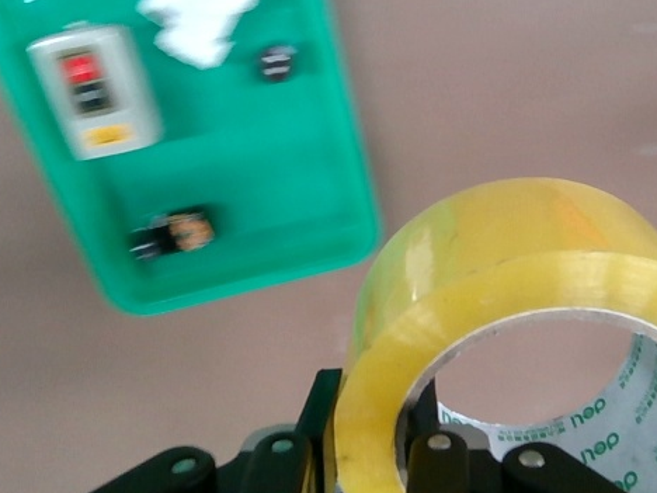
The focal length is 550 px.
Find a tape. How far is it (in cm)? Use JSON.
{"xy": [500, 254], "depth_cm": 11.2}
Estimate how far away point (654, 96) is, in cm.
55.5
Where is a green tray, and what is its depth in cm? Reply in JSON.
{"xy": [267, 153], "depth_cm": 51.2}
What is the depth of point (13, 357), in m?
0.546
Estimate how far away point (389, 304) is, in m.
0.123
